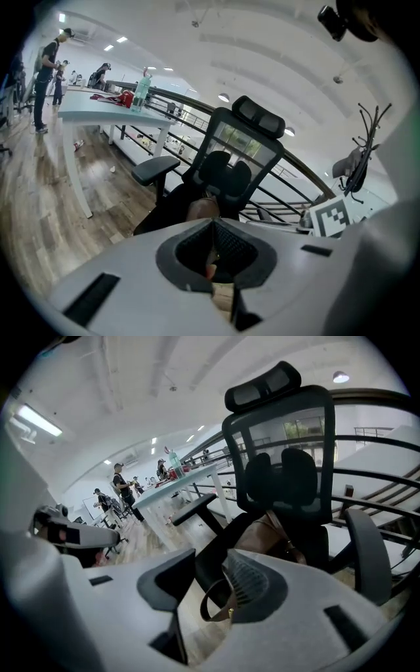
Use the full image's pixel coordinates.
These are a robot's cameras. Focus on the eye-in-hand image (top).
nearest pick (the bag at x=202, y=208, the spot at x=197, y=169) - the bag at x=202, y=208
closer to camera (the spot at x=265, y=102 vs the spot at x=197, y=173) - the spot at x=197, y=173
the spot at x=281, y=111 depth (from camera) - 313.8 cm
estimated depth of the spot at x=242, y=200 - 59.7 cm
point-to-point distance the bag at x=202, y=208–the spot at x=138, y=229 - 27.4 cm
